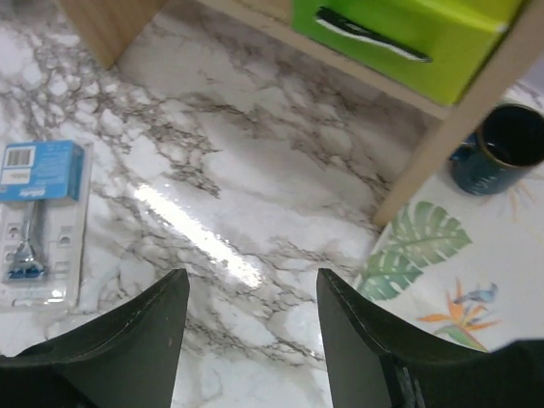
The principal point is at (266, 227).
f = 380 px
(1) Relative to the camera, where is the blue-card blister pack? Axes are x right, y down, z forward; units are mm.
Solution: (-246, -53, 415)
